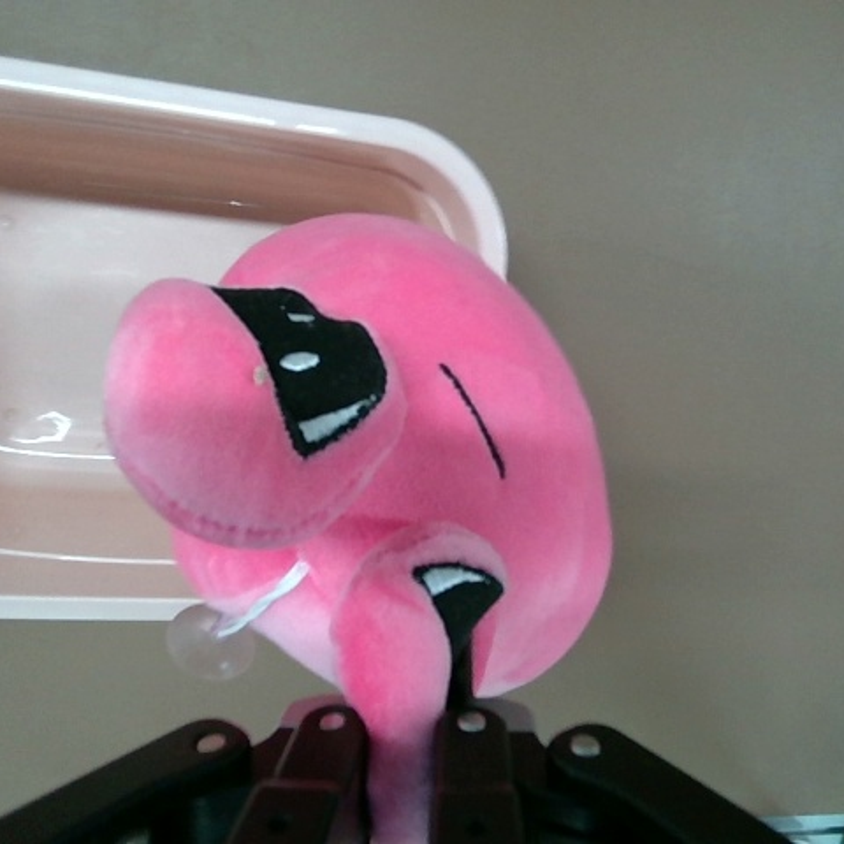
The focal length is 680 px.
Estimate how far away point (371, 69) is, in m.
0.421
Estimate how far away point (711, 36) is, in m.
0.457
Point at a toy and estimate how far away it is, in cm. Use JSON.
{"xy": [352, 422], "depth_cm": 13.1}
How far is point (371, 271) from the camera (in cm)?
18.6
